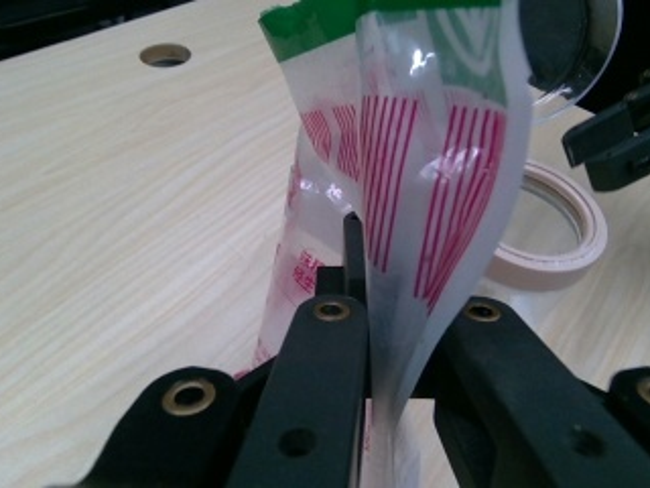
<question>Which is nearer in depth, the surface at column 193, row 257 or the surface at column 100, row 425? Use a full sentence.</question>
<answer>Looking at the surface at column 193, row 257 and the surface at column 100, row 425, the camera sits closer to the surface at column 100, row 425.</answer>
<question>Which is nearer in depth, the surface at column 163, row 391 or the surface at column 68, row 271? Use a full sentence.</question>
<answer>Looking at the surface at column 163, row 391 and the surface at column 68, row 271, the camera sits closer to the surface at column 163, row 391.</answer>
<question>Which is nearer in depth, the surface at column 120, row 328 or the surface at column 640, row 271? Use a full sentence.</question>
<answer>Looking at the surface at column 120, row 328 and the surface at column 640, row 271, the camera sits closer to the surface at column 120, row 328.</answer>
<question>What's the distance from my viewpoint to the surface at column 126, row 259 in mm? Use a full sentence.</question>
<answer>From the look of it, the surface at column 126, row 259 is 289 mm from the camera.</answer>
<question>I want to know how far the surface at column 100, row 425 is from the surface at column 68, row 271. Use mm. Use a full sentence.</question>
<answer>distance from the surface at column 100, row 425 to the surface at column 68, row 271 is roughly 104 mm</answer>
